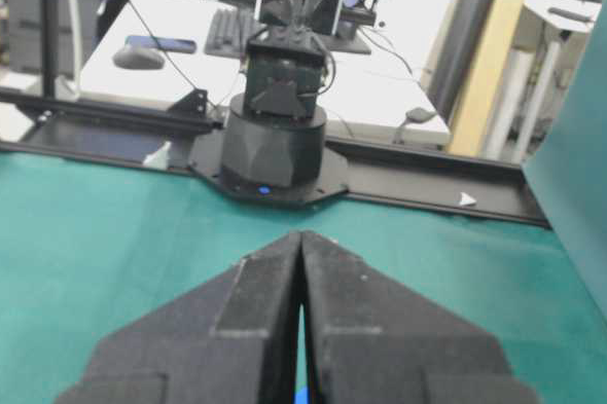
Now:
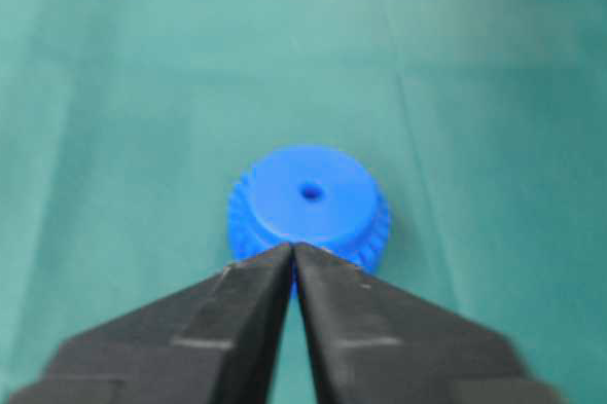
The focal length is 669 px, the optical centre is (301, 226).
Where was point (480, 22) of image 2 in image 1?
[490, 305]
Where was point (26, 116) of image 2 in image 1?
[119, 327]
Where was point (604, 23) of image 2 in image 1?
[593, 319]
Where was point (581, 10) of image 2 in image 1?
[574, 307]
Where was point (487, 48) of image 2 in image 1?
[495, 326]
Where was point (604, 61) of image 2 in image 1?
[592, 349]
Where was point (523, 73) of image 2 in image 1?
[524, 350]
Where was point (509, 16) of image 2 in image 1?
[514, 304]
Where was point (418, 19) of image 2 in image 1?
[439, 295]
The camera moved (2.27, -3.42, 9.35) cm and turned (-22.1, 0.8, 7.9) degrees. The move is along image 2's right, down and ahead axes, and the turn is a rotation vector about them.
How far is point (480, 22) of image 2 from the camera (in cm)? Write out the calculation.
Match in image 1: (490, 305)
Lens distortion: small
Without the rotation = (490, 305) rotated by (22.1, -0.8, -7.9) degrees = (478, 16)
Disparity in y = 16 - 22 = -6 px, too small to triangulate
Estimated depth ≈ 51.2 cm
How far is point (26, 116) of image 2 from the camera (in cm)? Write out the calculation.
Match in image 1: (119, 327)
Lens distortion: small
Without the rotation = (119, 327) rotated by (22.1, -0.8, -7.9) degrees = (105, 91)
Disparity in x = 105 - 26 = 79 px
Pixels from centre = 105 - 301 = -196 px
Depth = (focal length * move right - pixels from centre * move ahead) / disparity = (669 * 2.27 - (-196) * 9.35) / 79 = (1518.63 - (-1832.6)) / 79 = 3351.23 / 79 = 42.4 cm
